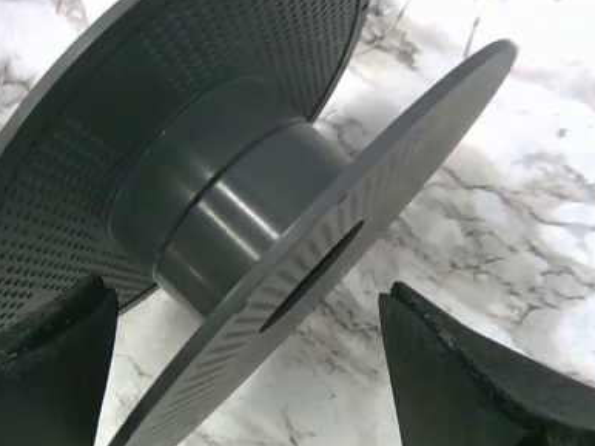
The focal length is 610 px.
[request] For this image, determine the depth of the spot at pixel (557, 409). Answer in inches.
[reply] Approximately 2.9 inches
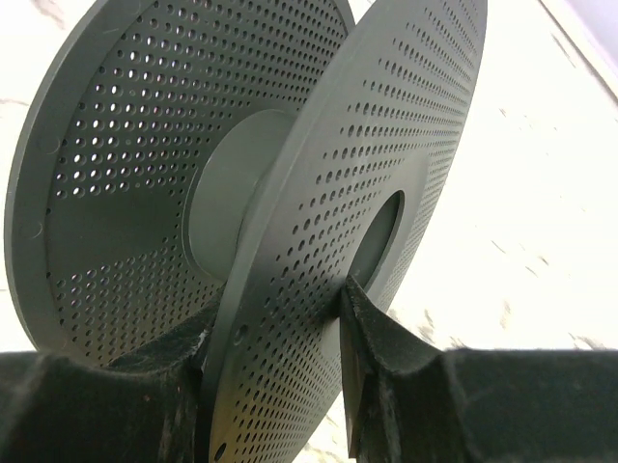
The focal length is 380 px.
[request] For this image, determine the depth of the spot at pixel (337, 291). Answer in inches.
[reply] Approximately 4.4 inches
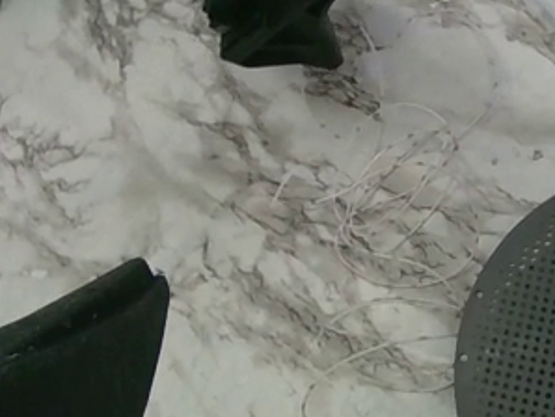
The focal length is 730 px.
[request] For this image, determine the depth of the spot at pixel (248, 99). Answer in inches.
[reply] Approximately 20.2 inches
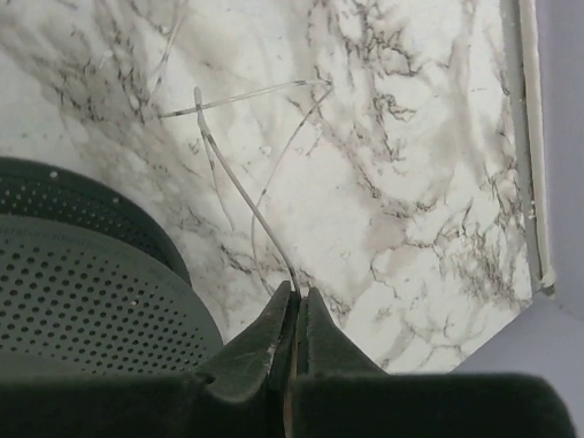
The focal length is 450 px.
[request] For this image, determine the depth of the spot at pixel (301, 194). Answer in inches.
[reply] Approximately 11.2 inches
